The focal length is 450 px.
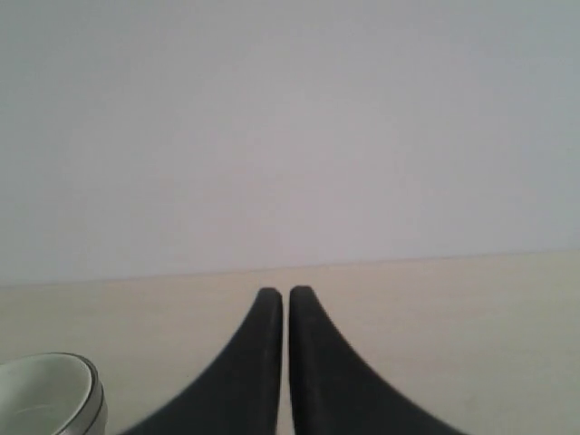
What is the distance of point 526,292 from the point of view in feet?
1.910

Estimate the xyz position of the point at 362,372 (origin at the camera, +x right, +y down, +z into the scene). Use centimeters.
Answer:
(1.3, 3.0, 7.7)

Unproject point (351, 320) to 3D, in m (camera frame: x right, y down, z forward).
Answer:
(0.078, 0.151, 0.558)

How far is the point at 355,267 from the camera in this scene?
701mm

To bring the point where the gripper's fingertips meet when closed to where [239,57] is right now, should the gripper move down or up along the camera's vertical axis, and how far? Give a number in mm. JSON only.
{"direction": "up", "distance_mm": 223}

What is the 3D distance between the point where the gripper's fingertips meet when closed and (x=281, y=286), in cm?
55.2

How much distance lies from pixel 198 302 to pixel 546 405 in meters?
0.434

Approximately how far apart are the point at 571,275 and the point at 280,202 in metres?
0.415

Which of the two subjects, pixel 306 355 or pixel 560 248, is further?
pixel 560 248

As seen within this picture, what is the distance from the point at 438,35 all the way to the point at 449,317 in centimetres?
35.6

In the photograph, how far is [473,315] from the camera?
542 mm

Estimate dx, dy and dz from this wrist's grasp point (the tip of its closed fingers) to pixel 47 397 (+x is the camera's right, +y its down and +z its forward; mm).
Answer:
(-215, 145, 283)

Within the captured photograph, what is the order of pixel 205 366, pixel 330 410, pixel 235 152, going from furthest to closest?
1. pixel 235 152
2. pixel 205 366
3. pixel 330 410

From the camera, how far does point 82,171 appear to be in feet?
2.232

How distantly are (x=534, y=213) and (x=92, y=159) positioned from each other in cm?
66.2

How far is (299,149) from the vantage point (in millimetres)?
653

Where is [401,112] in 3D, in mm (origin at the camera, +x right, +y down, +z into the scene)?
(157, -120, 623)

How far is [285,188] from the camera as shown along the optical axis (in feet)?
2.225

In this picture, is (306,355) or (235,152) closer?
(306,355)

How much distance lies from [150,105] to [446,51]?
409 mm

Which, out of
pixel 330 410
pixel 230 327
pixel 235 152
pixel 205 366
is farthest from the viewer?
pixel 235 152

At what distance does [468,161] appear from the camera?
64.5 centimetres

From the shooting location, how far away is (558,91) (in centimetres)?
60.0

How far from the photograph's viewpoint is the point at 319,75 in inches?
23.98

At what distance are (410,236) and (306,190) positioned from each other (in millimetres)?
177

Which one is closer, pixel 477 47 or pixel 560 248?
pixel 477 47

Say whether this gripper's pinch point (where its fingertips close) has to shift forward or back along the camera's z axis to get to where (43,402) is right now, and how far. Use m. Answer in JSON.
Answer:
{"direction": "forward", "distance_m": 0.283}
